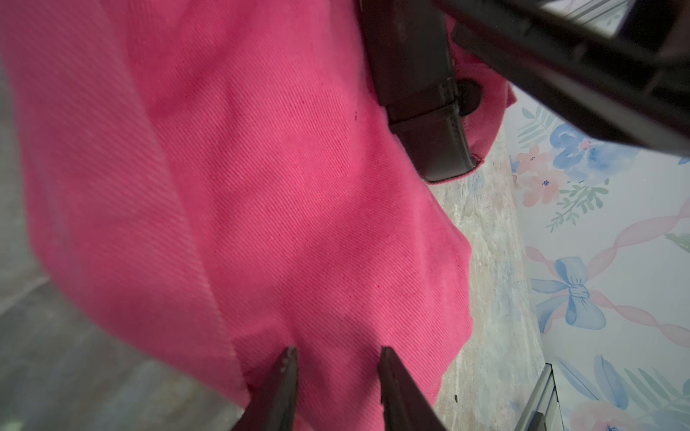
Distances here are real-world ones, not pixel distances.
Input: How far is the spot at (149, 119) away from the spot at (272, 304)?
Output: 6.7 centimeters
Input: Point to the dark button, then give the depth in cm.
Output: (468, 97), 14.0 centimeters
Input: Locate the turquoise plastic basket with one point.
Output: Turquoise plastic basket not found
